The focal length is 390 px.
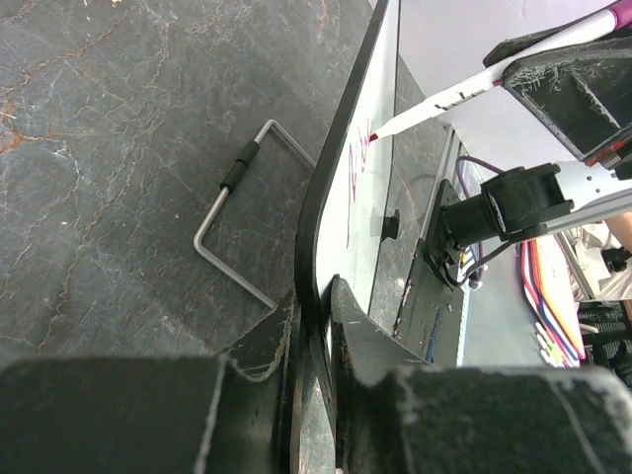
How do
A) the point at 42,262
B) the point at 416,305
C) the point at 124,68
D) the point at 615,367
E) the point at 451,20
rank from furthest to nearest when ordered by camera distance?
the point at 615,367 > the point at 451,20 > the point at 416,305 > the point at 124,68 > the point at 42,262

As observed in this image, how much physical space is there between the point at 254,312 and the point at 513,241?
374 mm

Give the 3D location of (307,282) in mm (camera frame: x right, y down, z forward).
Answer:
(-4, 13, 113)

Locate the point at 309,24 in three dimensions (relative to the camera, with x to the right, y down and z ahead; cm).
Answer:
(-1.5, -25.5, 45.8)

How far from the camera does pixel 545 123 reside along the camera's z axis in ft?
0.670

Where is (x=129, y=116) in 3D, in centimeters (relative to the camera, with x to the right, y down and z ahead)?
(-11.9, -7.5, 23.8)

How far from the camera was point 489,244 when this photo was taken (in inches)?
27.13

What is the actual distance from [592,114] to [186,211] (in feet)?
0.784

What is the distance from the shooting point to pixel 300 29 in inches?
17.22

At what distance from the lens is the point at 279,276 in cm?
28.9

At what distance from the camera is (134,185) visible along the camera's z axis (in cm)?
22.5

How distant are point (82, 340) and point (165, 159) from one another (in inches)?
4.69

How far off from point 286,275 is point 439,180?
41.0 centimetres

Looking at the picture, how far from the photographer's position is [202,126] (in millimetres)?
280

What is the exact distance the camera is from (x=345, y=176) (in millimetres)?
140

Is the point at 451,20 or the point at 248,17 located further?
the point at 451,20

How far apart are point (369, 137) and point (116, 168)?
145 mm

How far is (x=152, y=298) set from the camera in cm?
21.2

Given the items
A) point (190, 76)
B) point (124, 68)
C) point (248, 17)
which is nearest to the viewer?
point (124, 68)

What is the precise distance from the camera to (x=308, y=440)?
25.8cm

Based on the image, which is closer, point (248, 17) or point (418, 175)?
point (248, 17)

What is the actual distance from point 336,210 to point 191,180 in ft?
0.517

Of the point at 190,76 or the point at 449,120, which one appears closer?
the point at 190,76
